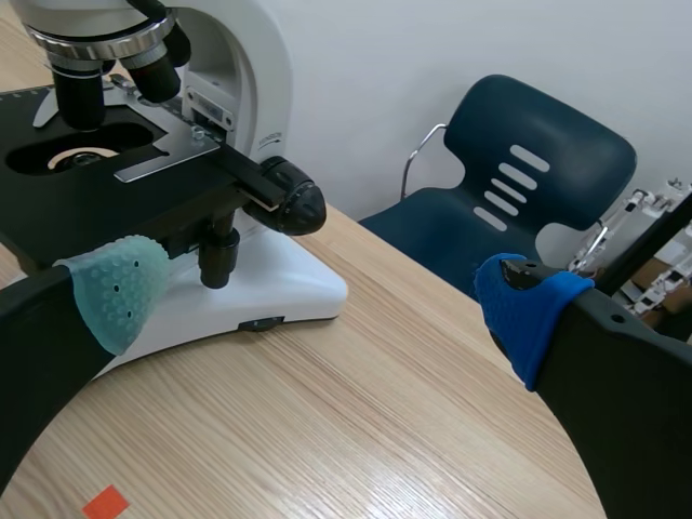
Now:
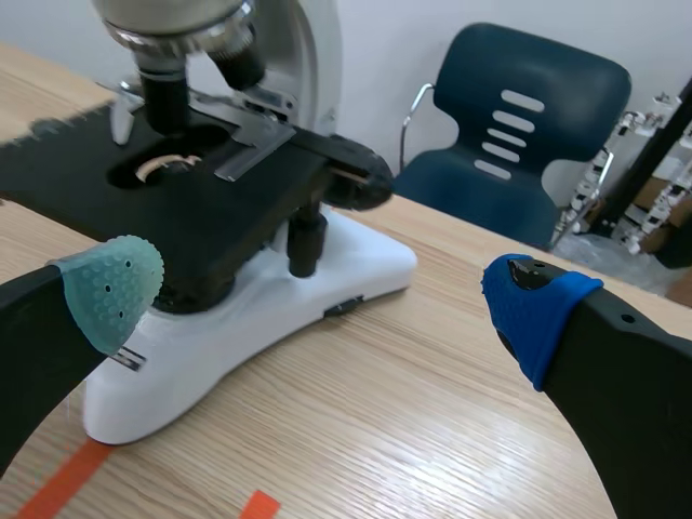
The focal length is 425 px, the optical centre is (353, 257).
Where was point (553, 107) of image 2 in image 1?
[557, 170]
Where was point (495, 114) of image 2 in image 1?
[502, 165]
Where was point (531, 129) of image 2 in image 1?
[533, 187]
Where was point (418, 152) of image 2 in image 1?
[421, 187]
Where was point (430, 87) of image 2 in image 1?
[443, 127]
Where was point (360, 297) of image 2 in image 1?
[280, 318]
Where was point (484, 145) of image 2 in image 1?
[487, 194]
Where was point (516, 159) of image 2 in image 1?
[514, 213]
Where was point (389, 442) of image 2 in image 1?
[261, 467]
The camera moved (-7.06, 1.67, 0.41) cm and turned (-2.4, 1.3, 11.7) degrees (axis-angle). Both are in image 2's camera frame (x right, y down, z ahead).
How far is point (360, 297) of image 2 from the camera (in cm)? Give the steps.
Same point in image 1: (280, 318)
Lens distortion: small
Without the rotation = (280, 318) rotated by (2.4, -1.3, -11.7) degrees = (283, 315)
Shift in x = 283 - 360 = -77 px
Pixels from centre = 283 - 353 = -70 px
Depth = (focal length * move right - pixels from centre * move ahead) / shift = (425 * (-7.06) - (-70) * 0.41) / (-77) = (-3000.5 - (-28.7)) / (-77) = -2971.8 / (-77) = 38.6 cm
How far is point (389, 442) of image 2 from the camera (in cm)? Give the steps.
Same point in image 1: (261, 467)
Lens distortion: small
Without the rotation = (261, 467) rotated by (2.4, -1.3, -11.7) degrees = (295, 461)
Shift in x = 295 - 389 = -94 px
Pixels from centre = 295 - 353 = -58 px
Depth = (focal length * move right - pixels from centre * move ahead) / shift = (425 * (-7.06) - (-58) * 0.41) / (-94) = (-3000.5 - (-23.78)) / (-94) = -2976.72 / (-94) = 31.7 cm
